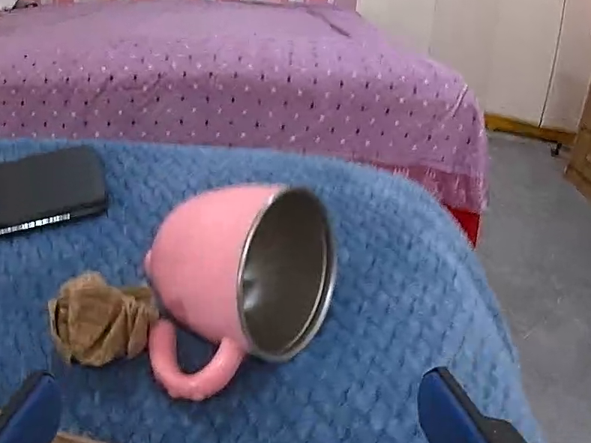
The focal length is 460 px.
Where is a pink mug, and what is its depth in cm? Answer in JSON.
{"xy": [241, 263], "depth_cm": 17.4}
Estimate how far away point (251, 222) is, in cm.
17.7
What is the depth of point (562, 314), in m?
0.98
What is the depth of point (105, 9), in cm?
171.7
